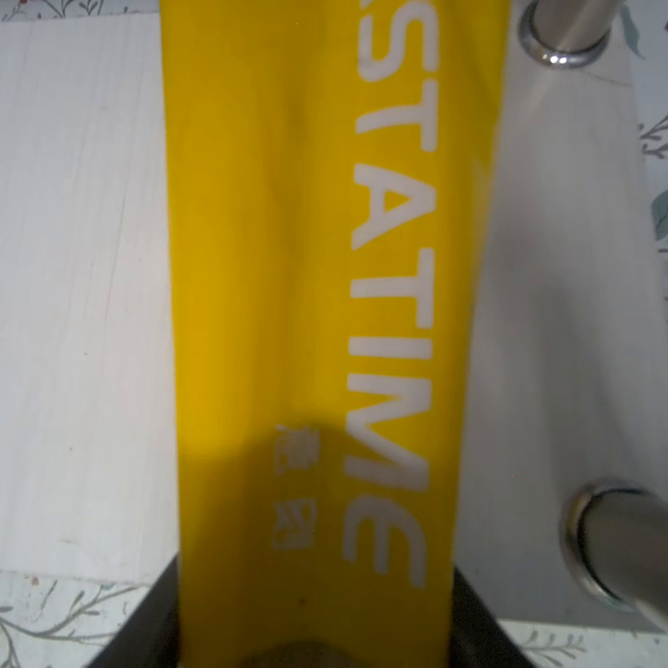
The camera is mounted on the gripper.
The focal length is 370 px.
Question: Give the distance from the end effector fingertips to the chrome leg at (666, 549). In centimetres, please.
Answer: about 7.6 centimetres

